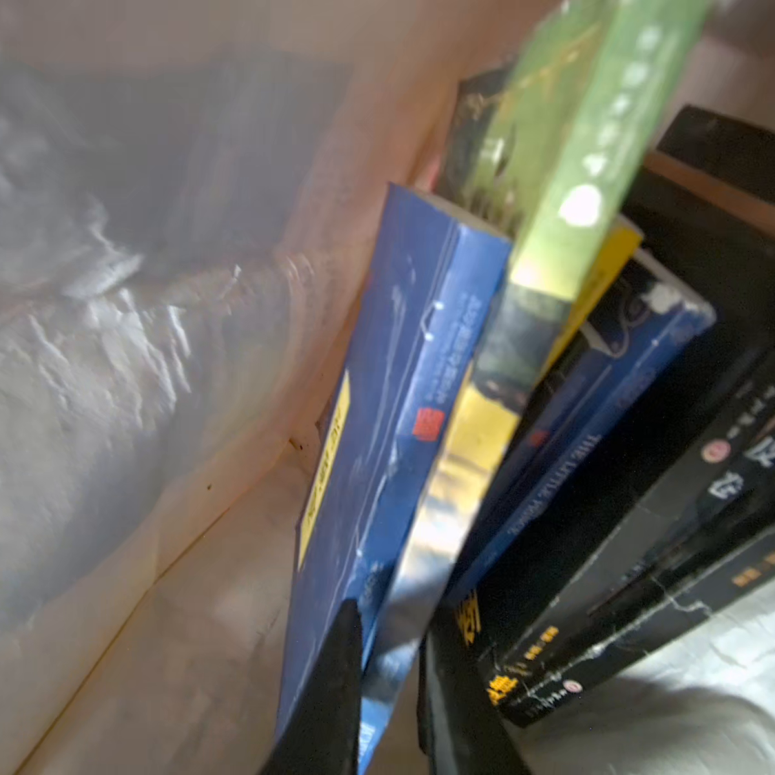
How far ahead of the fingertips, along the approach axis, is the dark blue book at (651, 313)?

5.3 cm.

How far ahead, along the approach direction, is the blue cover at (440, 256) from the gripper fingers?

1.5 cm.

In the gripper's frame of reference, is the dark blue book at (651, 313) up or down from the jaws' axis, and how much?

5.0 cm up.

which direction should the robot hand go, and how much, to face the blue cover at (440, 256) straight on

0.9 cm to the right, 7.2 cm up.

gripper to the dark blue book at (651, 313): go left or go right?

Right.

